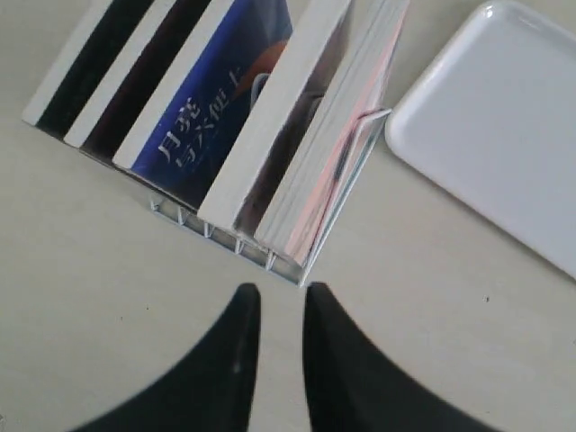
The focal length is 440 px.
[request] Does the tray at pixel (504, 118) appear on the right-hand side relative to the gripper? True or false?
[reply] true
[request] How far does the camera sit from the tray at pixel (504, 118)?
[reply] about 41.9 cm
